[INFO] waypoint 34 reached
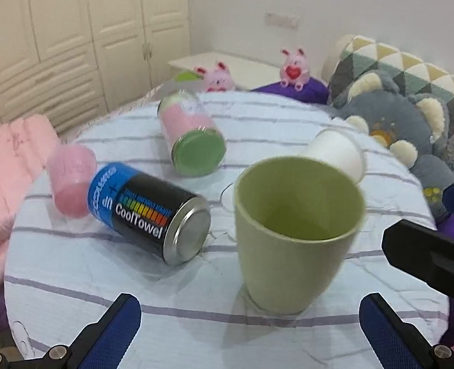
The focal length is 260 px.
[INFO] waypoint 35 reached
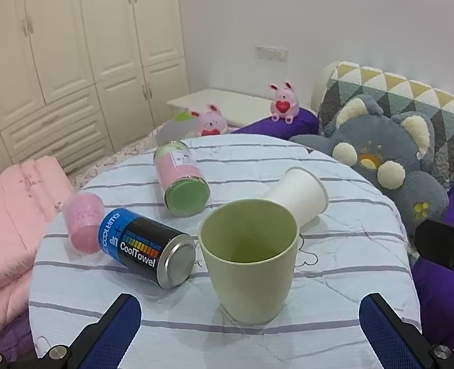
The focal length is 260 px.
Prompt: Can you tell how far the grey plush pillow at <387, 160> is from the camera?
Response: 29.1 in

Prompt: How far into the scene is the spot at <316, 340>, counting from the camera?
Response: 7.9 in

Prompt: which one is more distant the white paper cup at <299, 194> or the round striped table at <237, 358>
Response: the white paper cup

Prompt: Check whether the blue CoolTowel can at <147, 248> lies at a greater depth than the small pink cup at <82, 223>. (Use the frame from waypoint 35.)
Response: no

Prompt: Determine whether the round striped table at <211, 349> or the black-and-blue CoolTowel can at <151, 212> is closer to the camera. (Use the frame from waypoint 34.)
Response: the round striped table

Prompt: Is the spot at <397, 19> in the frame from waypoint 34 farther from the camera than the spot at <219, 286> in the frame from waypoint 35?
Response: yes

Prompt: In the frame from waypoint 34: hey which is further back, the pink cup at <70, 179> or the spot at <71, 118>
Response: the spot at <71, 118>

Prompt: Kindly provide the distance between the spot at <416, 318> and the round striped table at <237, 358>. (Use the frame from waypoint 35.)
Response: 7.9 in

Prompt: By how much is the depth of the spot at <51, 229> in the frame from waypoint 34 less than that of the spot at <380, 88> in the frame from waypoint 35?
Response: 23.6 in

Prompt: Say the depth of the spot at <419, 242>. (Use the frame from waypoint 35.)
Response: 3.5 in

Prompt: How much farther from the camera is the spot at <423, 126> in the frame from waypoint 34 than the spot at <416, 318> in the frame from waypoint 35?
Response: 17.4 in

